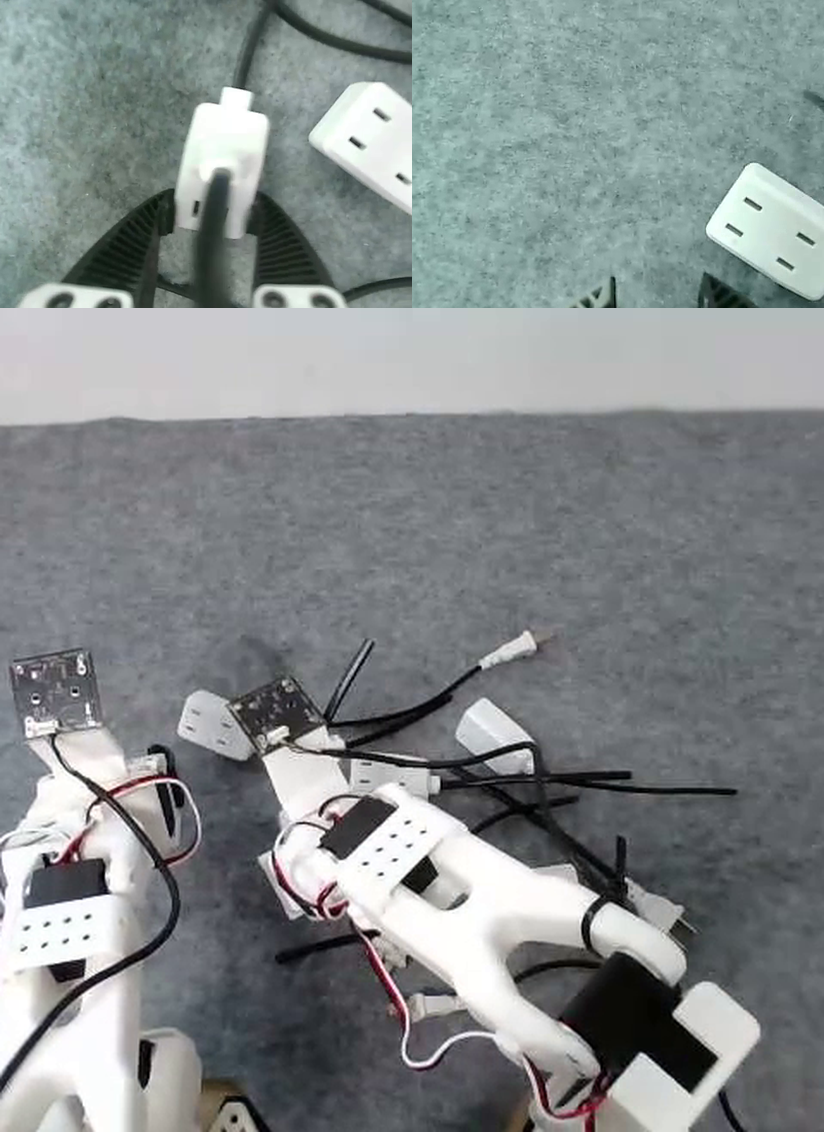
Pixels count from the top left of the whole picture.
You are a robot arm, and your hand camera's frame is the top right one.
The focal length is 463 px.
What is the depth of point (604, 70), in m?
0.216
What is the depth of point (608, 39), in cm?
22.2
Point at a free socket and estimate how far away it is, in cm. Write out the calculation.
Position in the image: (782, 233)
Edges: (767, 275), (816, 201)
Apparent span = √((816 − 767)² + (275 − 201)²) = 89 px
True span ≈ 3.2 cm
Depth = focal length × true span ÷ apparent span = 463 × 3.2 ÷ 89 = 16.6 cm
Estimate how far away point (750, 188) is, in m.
0.166
